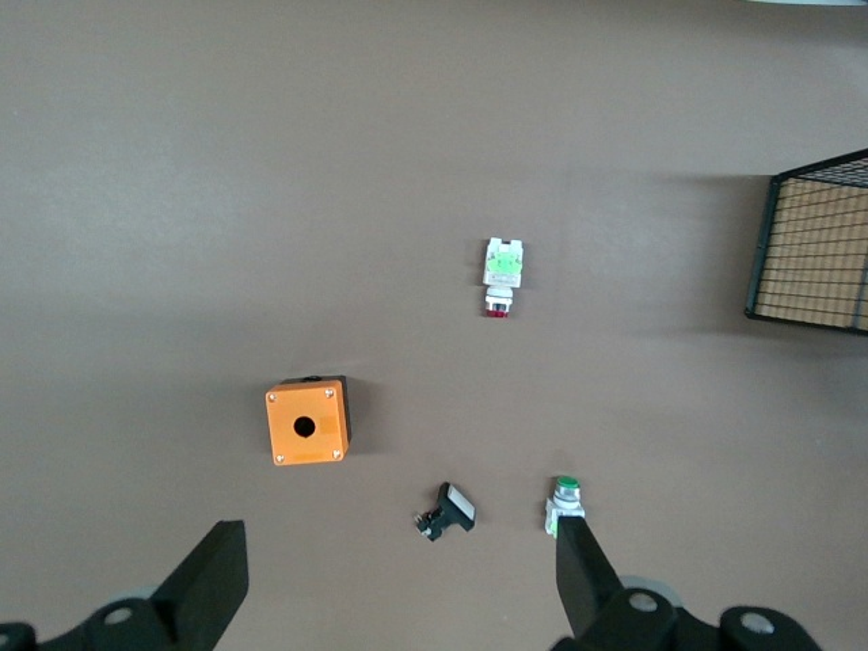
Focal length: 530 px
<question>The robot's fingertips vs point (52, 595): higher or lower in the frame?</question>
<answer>Higher.</answer>
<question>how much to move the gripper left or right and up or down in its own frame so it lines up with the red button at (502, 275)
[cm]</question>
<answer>Right: 7.6 centimeters, up: 8.6 centimeters.</answer>
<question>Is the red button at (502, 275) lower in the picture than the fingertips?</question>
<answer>No.</answer>
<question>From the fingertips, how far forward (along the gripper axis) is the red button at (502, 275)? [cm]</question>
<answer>39.3 centimeters.</answer>
